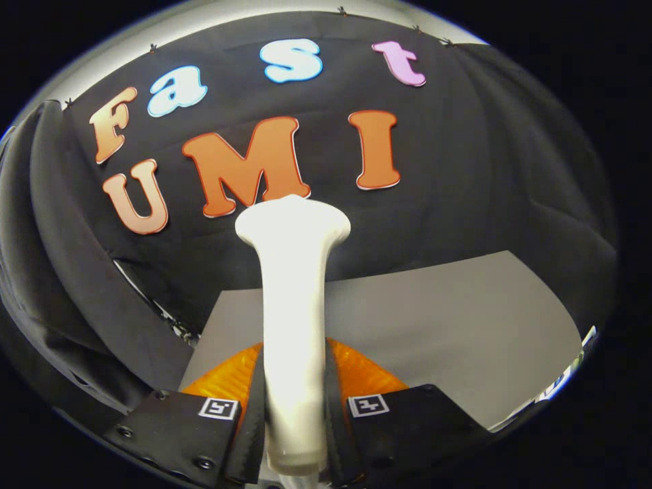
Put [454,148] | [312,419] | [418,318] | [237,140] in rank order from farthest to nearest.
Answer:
[454,148], [237,140], [418,318], [312,419]

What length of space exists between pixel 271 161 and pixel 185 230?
456mm

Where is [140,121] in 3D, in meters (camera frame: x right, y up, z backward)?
(-0.650, 0.544, -0.465)

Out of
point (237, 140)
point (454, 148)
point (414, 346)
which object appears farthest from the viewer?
point (454, 148)

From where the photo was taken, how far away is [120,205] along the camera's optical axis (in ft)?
2.094

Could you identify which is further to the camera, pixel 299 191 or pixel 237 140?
pixel 299 191

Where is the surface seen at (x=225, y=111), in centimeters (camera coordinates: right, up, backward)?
(-30.2, 50.2, -54.3)

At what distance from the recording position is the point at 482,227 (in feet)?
3.128

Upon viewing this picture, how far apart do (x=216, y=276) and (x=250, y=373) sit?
918 millimetres

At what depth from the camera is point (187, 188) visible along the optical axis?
658 millimetres

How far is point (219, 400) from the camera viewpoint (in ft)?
0.193

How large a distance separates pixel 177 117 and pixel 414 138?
2.779 ft

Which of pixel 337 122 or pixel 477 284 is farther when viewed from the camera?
pixel 337 122

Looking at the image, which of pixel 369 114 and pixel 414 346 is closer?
pixel 414 346

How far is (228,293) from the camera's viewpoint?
0.346m

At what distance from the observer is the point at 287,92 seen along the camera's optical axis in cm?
55.4

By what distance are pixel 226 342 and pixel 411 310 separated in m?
0.246

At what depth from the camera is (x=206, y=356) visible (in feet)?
0.715

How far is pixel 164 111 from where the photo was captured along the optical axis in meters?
0.479

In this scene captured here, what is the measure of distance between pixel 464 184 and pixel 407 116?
16.37 inches

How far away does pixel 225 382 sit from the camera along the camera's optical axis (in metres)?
0.080

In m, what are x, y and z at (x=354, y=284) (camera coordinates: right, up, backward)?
(0.043, -0.067, -0.326)

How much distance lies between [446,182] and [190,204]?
3.335 ft
